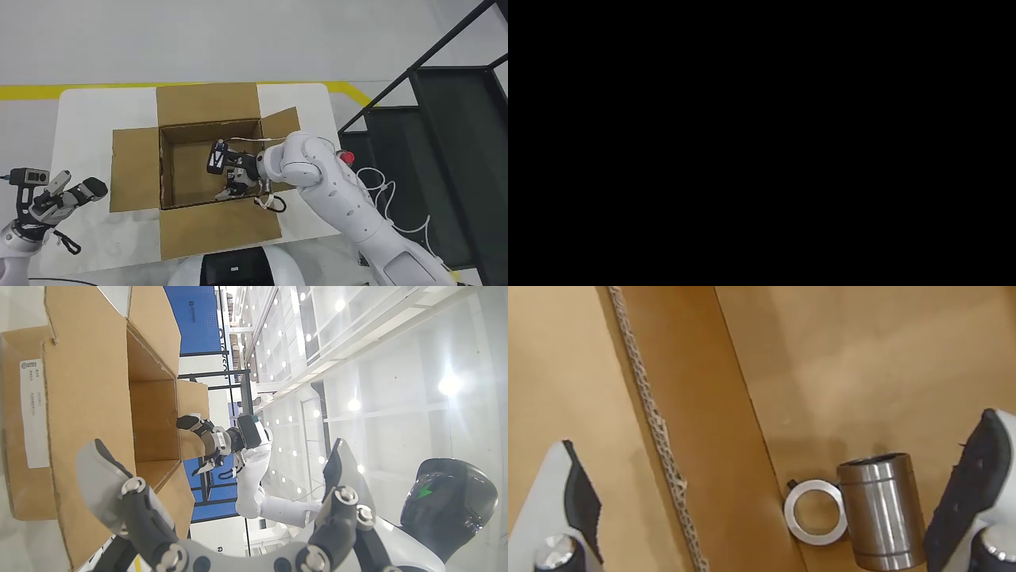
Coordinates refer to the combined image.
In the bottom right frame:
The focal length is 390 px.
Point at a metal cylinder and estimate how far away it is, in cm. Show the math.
Position in the image: (882, 515)
Edges: (872, 456), (895, 570)
Apparent span = √((895 − 872)² + (570 − 456)²) = 116 px
True span ≈ 7.3 cm
Depth = focal length × true span / apparent span = 390 × 7.3 / 116 = 24.5 cm
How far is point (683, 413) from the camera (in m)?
0.19
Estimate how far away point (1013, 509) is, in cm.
7.3
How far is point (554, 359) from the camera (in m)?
0.17
